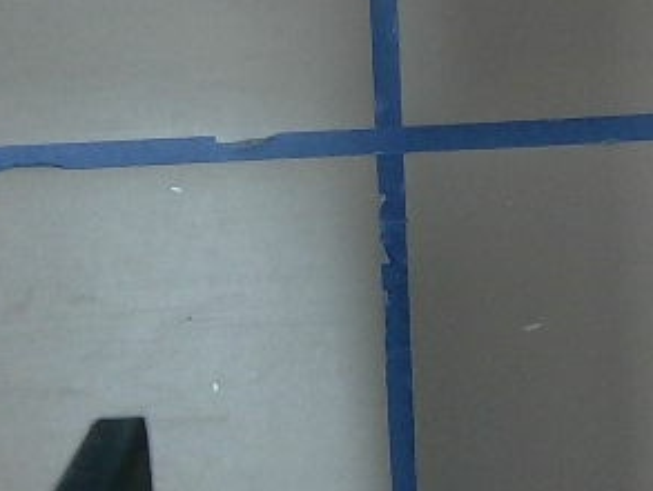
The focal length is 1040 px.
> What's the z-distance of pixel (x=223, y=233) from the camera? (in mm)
392 mm.
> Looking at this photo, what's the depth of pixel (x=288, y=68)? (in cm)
37.6 cm.
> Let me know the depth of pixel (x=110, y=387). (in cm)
41.1 cm.
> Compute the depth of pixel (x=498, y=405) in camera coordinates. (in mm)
401 mm.
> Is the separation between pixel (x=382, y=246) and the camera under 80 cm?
Yes.
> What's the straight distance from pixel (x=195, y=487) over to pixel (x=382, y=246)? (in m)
0.122 m.
